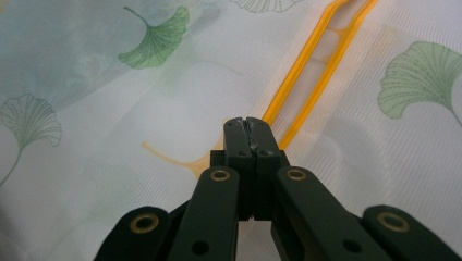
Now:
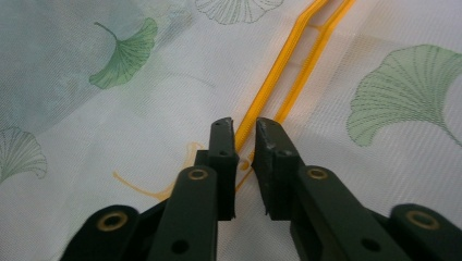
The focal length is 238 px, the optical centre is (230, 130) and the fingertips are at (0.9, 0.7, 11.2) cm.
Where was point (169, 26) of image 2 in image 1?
[200, 13]
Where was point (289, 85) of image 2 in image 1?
[312, 79]
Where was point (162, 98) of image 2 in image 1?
[192, 81]
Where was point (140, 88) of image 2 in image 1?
[171, 71]
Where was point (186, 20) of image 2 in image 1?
[217, 7]
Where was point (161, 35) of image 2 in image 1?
[193, 21]
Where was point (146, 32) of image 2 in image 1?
[179, 18]
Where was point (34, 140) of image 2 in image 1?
[48, 108]
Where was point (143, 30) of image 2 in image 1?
[175, 17]
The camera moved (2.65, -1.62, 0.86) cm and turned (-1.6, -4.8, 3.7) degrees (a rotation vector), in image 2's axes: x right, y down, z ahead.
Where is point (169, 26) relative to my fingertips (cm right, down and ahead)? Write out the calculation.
In image 1: (200, 13)
Lens distortion: small
Corrected for the turn = (200, 13) rotated by (1.6, 4.8, -3.7) degrees = (212, 7)
Disparity in x = 212 - 169 = 43 px
Pixels from centre = 212 - 230 = -18 px
Depth = (focal length × move right - pixels from centre × move ahead) / disparity = (238 × 2.65 - (-18) × 0.86) / 43 = (630.7 - (-15.48)) / 43 = 646.18 / 43 = 15.0 cm
Right of the camera = (x - centre x) × depth / focal length = (169 - 230) × 15.0 / 238 = -3.8 cm
Down from the camera = (y - centre y) × depth / focal length = (26 - 130) × 15.0 / 238 = -6.6 cm
Offset = (right, down, depth) - fingertips = (-3.8, -6.6, 15.0) - (0.9, 0.7, 11.2) = (-4.7, -7.3, 3.8) cm
Between the fingers? no
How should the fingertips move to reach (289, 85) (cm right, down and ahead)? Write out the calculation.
In image 1: (312, 79)
Lens distortion: small
Corrected for the turn = (312, 79) rotated by (1.6, 4.8, -3.7) degrees = (332, 64)
Disparity in x = 332 - 289 = 43 px
Pixels from centre = 332 - 230 = 102 px
Depth = (focal length × move right - pixels from centre × move ahead) / disparity = (238 × 2.65 - 102 × 0.86) / 43 = (630.7 - 87.72) / 43 = 542.98 / 43 = 12.6 cm
Right of the camera = (x - centre x) × depth / focal length = (289 - 230) × 12.6 / 238 = 3.1 cm
Down from the camera = (y - centre y) × depth / focal length = (85 - 130) × 12.6 / 238 = -2.4 cm
Offset = (right, down, depth) - fingertips = (3.1, -2.4, 12.6) - (0.9, 0.7, 11.2) = (2.2, -3.1, 1.4) cm
Between the fingers? no
